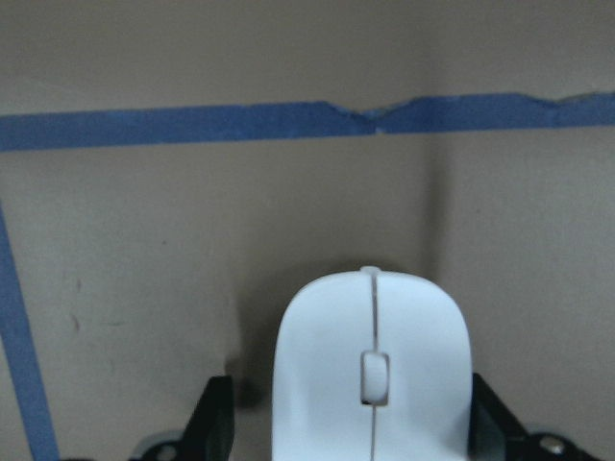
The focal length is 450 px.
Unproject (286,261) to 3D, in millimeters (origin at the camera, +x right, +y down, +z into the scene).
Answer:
(-7, 10, 140)

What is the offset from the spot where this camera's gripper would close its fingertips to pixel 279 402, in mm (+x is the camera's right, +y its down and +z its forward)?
(-20, -8, -32)

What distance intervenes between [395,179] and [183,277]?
0.237 feet

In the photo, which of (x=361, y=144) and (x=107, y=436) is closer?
(x=361, y=144)

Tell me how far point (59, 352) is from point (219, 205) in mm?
75

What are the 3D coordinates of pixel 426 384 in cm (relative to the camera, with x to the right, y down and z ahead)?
(3.3, 4.4, 12.7)

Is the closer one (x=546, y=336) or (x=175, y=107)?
(x=175, y=107)

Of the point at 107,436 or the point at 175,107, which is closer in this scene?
the point at 175,107

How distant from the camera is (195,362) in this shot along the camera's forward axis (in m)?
0.149

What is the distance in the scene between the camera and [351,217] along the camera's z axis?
0.136m

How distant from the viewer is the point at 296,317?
127 millimetres

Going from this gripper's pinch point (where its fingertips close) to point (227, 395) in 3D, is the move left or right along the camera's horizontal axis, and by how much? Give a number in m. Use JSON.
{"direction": "left", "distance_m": 0.037}

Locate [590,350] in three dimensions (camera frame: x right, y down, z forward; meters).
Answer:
(0.094, 0.040, 0.149)

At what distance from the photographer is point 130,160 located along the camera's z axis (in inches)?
5.15

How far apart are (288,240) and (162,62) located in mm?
62

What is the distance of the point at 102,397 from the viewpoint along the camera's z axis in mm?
152

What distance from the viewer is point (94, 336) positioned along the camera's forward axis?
0.146 meters

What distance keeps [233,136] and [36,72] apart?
0.186 ft

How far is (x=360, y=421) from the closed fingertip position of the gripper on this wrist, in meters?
0.034

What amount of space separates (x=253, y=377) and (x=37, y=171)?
0.304 ft

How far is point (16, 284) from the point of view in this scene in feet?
0.462

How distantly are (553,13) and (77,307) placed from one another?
0.165 m

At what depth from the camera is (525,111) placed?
128 mm

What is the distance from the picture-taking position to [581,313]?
5.72 inches
